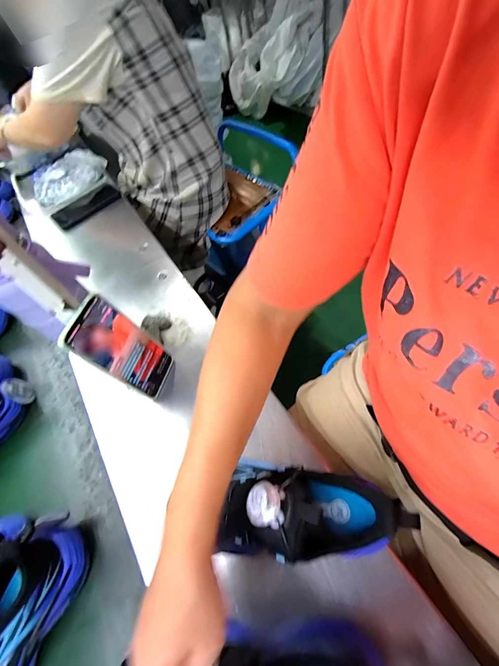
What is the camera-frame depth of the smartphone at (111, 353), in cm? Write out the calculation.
Edge pixels: (74, 317), (172, 378)
Actual span across the view: about 15.3 cm
Span in pixels = sqrt((172 - 74)^2 + (378 - 317)^2) = 115 px
Focal length: about 310 px
Distance from the camera = focal length * actual span / span in pixels = 310 * 15.3 / 115 = 41.2 cm
